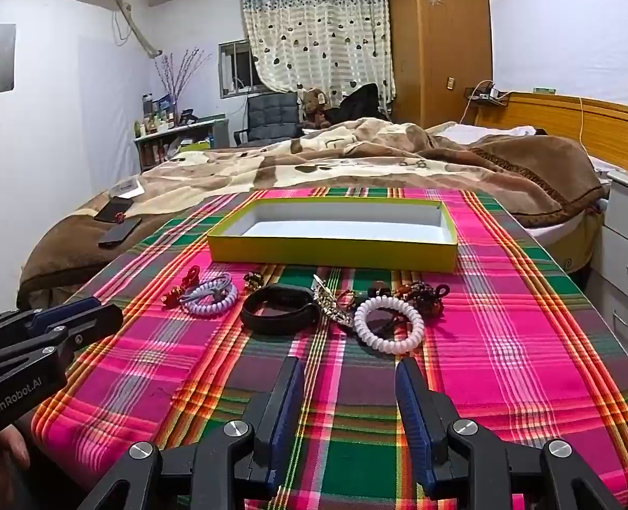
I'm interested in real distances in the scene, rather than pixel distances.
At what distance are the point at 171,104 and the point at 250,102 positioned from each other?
0.752 metres

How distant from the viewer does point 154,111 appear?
8.129 ft

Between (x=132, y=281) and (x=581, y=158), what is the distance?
3.664 ft

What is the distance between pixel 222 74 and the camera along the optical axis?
8.442 ft

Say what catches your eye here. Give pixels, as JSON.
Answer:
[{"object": "black wristband", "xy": [280, 313]}, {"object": "white coil band", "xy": [389, 329]}]

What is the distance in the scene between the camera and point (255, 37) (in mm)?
2379

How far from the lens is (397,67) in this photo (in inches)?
91.59

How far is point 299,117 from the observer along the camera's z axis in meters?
2.626

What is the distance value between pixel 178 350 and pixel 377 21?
9.993 feet

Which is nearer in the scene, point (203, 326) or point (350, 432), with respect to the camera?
point (350, 432)

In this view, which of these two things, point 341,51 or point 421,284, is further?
point 341,51

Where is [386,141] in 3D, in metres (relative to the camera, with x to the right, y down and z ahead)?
(0.323, -0.529, 1.402)

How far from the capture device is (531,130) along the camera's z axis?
4.351 ft

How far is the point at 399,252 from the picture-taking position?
0.316 meters

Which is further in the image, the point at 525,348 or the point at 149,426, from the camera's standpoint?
the point at 525,348

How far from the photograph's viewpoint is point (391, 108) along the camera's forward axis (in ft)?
8.650

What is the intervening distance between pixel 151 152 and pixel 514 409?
2963 mm

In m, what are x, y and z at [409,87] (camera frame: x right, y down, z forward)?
(0.685, -1.291, 2.137)
